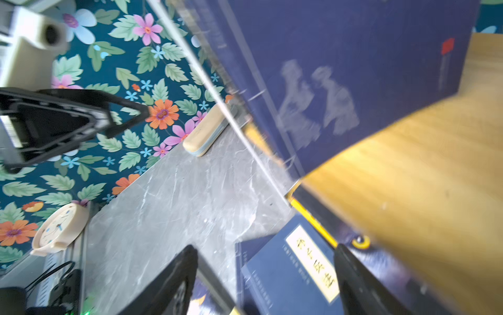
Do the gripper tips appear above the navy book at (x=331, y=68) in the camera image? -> no
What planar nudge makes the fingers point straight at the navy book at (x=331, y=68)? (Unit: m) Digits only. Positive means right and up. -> 0.042, 0.081
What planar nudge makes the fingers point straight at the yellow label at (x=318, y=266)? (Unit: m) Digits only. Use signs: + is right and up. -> 0.082, -0.166
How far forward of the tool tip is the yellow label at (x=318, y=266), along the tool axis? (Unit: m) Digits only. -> 0.096
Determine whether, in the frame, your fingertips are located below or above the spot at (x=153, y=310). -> above
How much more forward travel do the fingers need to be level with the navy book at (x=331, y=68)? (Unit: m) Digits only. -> 0.053
